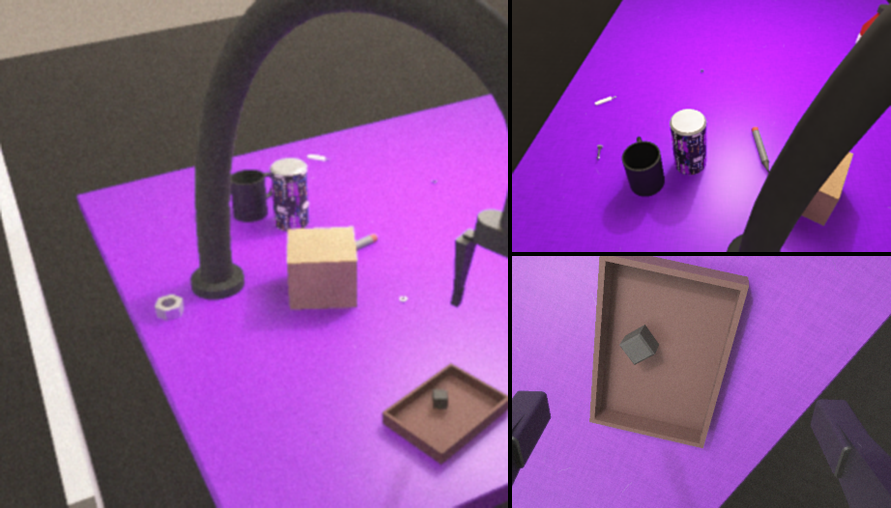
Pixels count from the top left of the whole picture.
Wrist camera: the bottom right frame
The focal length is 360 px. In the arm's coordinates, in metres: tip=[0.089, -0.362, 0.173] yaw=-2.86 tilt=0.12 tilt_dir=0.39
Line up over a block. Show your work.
Block: at (639, 345)
Where the gripper would land: (707, 295)
Gap right in the image ≈ -0.042 m
Gap up in the image ≈ -0.031 m
Image right, in the arm's axes = (cos(yaw), sin(yaw)) = (cos(-2.86), sin(-2.86)) = (-0.961, -0.278)
Image up, in the arm's axes = (-sin(yaw), cos(yaw)) = (0.278, -0.961)
Move = gap right × image right + gap up × image up = -0.042 × (-0.961, -0.278) + (-0.031) × (0.278, -0.961) = (0.032, 0.041) m
New position = tip + move = (0.089, -0.362) + (0.032, 0.041) = (0.121, -0.321) m
Distance to move = √(0.032² + 0.041²) = 0.052 m
Lined up before the move (within 0.02 m)? 0.052 ≥ 0.02, so no
